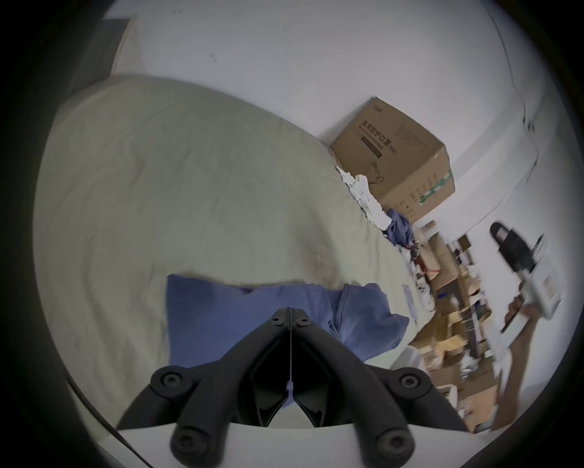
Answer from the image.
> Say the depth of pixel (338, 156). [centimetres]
The depth is 102.5 centimetres.
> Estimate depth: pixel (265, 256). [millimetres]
About 274 millimetres from the camera.
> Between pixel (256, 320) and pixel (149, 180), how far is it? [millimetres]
About 272 millimetres.
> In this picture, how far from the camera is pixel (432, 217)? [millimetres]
Estimated at 2152 millimetres.
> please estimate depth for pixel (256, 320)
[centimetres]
It's about 20.0 centimetres away.
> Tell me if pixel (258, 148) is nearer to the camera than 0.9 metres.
Yes.
